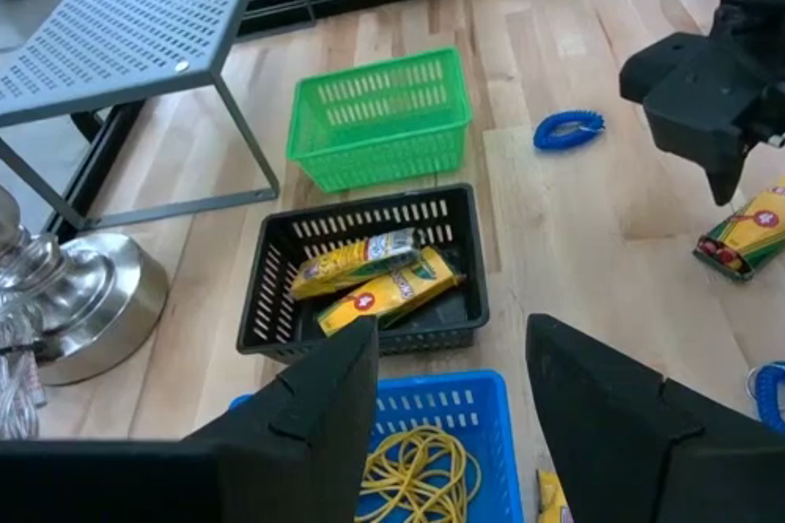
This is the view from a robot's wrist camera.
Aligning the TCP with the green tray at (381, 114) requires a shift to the left.
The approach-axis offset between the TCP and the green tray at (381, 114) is 41.1 cm.
